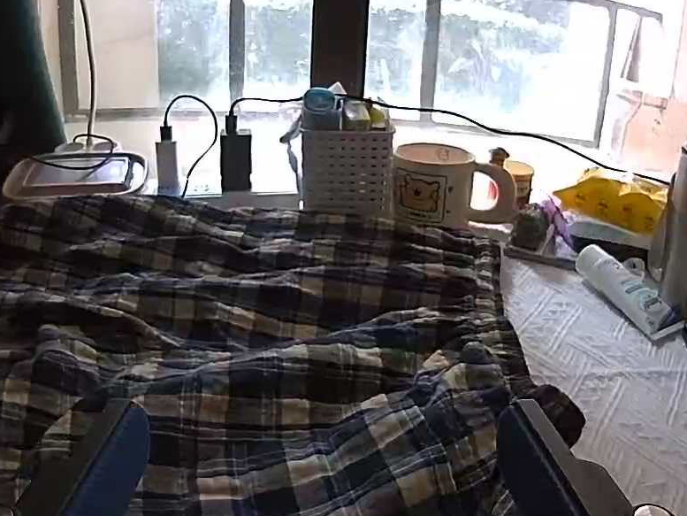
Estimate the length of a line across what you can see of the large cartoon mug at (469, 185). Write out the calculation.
Real span ≈ 13.5 cm
Edges: (393, 185), (514, 185)
Span in the image = 514 − 393 = 121 px
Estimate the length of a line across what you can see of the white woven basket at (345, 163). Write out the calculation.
Real span ≈ 9.1 cm
Edges: (303, 171), (392, 171)
Span in the image = 392 − 303 = 89 px
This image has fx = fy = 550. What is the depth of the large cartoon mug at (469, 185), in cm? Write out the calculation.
Distance from the camera = focal length × real span / span in the image = 550 × 13.5 / 121 = 61.4 cm
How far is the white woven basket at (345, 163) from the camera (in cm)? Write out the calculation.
Distance from the camera = focal length × real span / span in the image = 550 × 9.1 / 89 = 56.2 cm
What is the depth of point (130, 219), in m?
0.504
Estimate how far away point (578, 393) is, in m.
0.342
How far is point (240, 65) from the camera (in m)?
2.037
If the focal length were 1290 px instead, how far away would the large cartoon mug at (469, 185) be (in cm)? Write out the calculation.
Distance from the camera = focal length × real span / span in the image = 1290 × 13.5 / 121 = 143.9 cm
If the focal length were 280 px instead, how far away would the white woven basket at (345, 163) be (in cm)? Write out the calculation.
Distance from the camera = focal length × real span / span in the image = 280 × 9.1 / 89 = 28.6 cm
